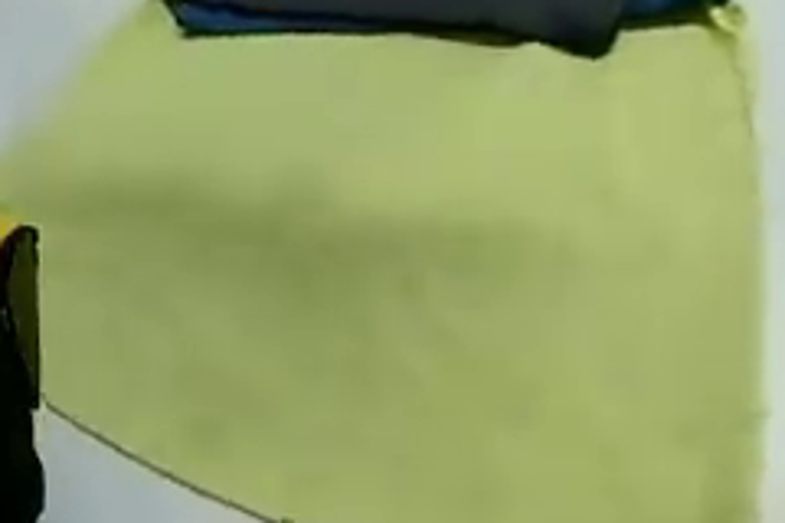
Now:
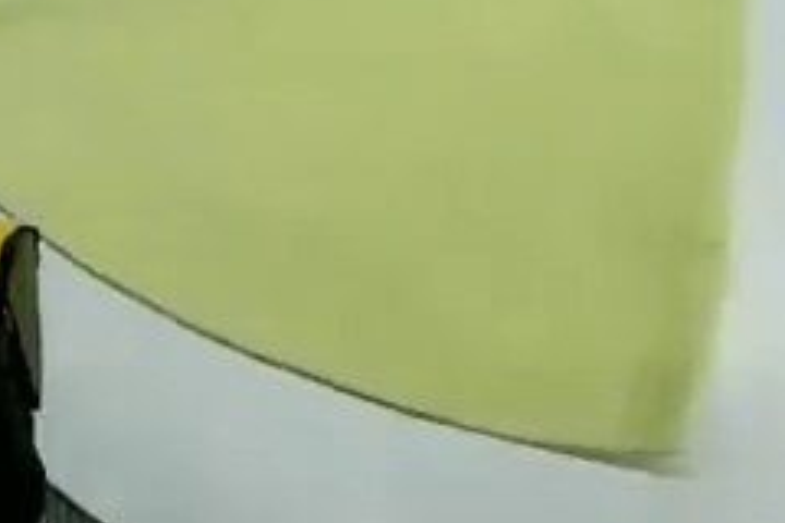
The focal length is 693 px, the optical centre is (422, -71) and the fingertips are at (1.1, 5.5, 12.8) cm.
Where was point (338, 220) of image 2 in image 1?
[379, 411]
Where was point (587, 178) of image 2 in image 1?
[620, 364]
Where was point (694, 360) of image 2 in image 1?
[728, 512]
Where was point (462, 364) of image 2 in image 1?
out of view
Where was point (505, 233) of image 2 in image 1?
[544, 419]
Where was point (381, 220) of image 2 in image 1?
[422, 411]
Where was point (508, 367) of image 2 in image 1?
out of view
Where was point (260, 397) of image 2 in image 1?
out of view
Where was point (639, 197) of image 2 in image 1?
[668, 378]
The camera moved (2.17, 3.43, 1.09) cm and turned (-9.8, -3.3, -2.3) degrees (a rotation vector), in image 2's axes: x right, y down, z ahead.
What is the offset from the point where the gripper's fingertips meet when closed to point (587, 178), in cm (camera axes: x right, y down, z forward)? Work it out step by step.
In image 1: (620, 364)
Lens distortion: too large to triangulate
Estimated depth ≈ 18.1 cm
Right of the camera ≈ 4.6 cm
Down from the camera ≈ 7.0 cm
From the fingertips = (right, down, depth) − fingertips = (4.6, 7.0, 18.1) − (1.1, 5.5, 12.8) = (3.5, 1.5, 5.3) cm
Between the fingers? no
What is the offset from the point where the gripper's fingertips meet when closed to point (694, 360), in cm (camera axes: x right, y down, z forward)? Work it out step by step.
In image 1: (728, 512)
Lens distortion: too large to triangulate
Estimated depth ≈ 13.3 cm
Right of the camera ≈ 6.5 cm
Down from the camera ≈ 10.3 cm
From the fingertips = (right, down, depth) − fingertips = (6.5, 10.3, 13.3) − (1.1, 5.5, 12.8) = (5.4, 4.8, 0.5) cm
Between the fingers? no
